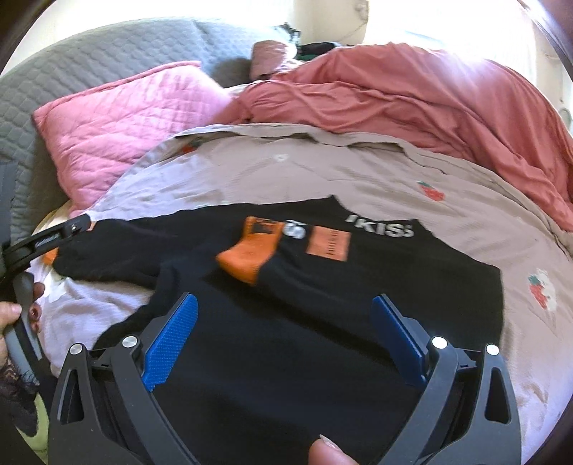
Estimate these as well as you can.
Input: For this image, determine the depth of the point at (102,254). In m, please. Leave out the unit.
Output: 0.243
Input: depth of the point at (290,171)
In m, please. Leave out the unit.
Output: 0.402
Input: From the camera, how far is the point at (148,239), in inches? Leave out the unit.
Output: 10.4
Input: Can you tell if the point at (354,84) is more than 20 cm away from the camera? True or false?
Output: True
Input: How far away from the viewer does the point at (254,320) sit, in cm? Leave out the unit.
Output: 18.6
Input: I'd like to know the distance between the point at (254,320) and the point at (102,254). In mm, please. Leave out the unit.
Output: 255
